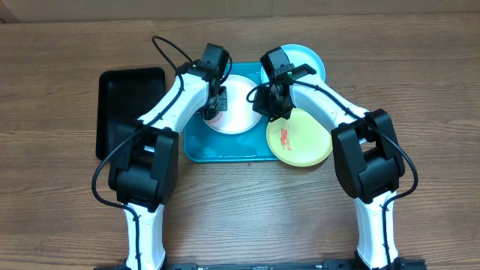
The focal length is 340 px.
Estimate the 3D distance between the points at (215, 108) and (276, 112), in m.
0.155
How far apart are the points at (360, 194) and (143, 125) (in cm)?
35.7
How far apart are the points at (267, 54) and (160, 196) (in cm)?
42.0
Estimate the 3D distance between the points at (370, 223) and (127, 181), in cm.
41.5
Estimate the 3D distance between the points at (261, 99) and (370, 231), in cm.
41.0
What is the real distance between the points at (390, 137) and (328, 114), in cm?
10.5
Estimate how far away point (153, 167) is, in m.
0.511
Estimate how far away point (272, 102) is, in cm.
83.0
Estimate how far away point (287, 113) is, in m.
0.881
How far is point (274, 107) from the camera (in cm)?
84.3
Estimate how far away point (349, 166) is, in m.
0.529
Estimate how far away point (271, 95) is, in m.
0.829
